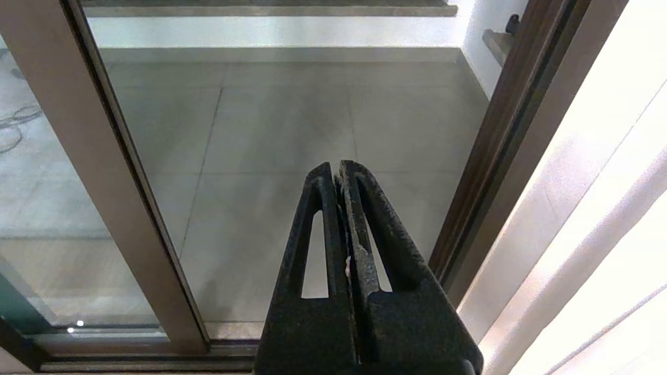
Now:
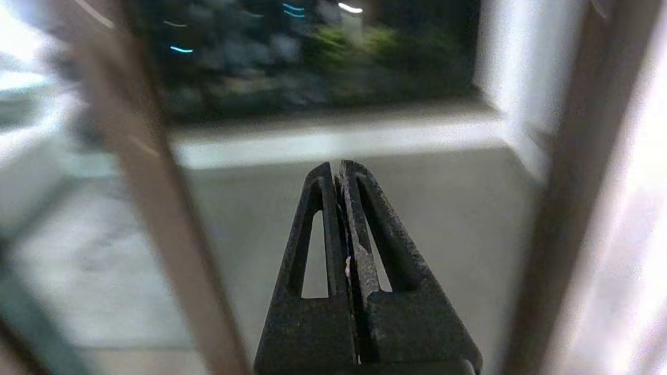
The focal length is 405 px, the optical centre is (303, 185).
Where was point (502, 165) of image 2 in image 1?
[450, 70]
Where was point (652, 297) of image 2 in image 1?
[638, 156]
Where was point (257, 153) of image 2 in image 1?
[191, 37]
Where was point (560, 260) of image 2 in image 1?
[533, 125]
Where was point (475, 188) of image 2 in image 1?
[422, 91]
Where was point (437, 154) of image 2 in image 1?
[386, 55]
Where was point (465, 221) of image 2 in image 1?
[409, 124]
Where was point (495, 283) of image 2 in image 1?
[432, 184]
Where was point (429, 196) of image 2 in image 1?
[375, 97]
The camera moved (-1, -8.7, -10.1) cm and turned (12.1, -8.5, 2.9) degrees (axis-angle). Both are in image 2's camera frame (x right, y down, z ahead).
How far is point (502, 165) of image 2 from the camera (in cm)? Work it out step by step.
In image 1: (450, 70)
Lens distortion: small
Corrected for the turn = (450, 70) rotated by (-12.1, 8.5, -2.9) degrees = (511, 145)
Shift in y = 145 − 165 = -20 px
Pixels from centre = 145 − 185 = -40 px
Depth = (focal length × move down − pixels from centre × move ahead) ÷ shift = (405 × (-8.7) − (-40) × (-10.1)) ÷ (-20) = (-3523.5 − 404) ÷ (-20) = -3927.5 ÷ (-20) = 196.4 cm
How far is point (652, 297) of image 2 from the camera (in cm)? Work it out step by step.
In image 1: (638, 156)
Lens distortion: too large to triangulate
Depth ≈ 40.6 cm
